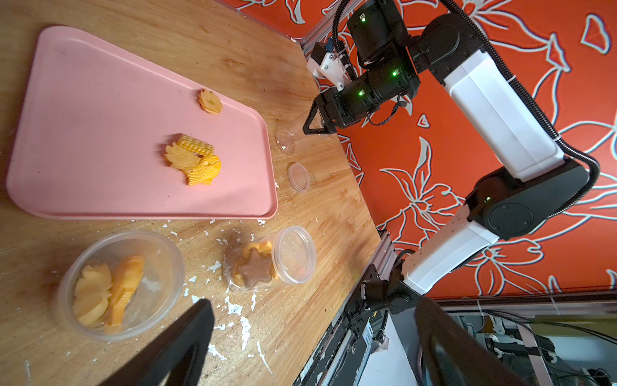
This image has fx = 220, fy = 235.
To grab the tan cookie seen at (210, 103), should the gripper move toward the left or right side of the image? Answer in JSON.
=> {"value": "left"}
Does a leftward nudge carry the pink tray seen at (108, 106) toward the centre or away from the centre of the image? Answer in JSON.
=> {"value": "away from the centre"}
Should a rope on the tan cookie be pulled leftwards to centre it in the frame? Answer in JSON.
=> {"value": "no"}
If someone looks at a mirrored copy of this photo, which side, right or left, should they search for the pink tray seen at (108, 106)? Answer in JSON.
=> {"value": "right"}
